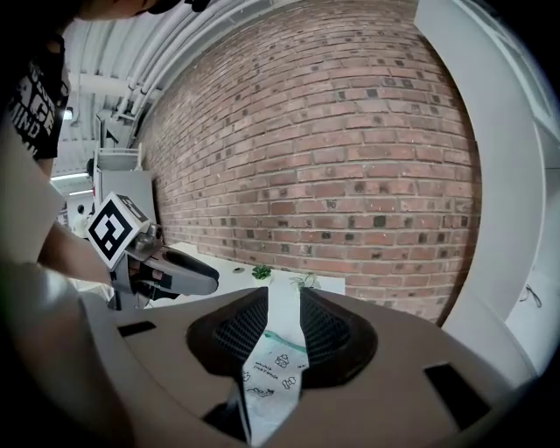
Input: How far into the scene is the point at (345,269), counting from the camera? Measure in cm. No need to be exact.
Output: 48 centimetres
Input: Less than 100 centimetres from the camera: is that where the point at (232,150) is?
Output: Yes
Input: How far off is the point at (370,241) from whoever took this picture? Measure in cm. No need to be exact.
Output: 42 centimetres
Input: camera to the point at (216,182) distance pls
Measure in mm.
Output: 659 millimetres
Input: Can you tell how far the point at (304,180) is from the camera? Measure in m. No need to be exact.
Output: 0.47 metres
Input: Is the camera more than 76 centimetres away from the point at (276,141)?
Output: No
